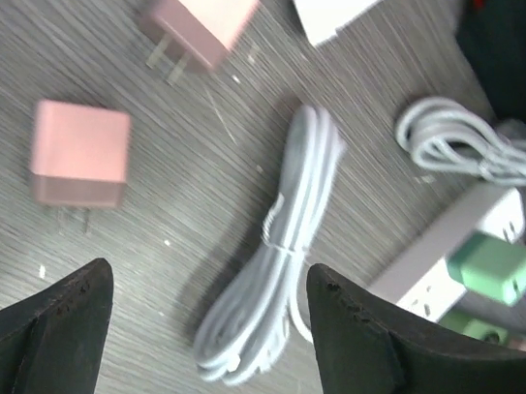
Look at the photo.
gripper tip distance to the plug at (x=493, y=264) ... 25.4 cm.
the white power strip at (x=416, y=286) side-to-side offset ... 15.5 cm right.
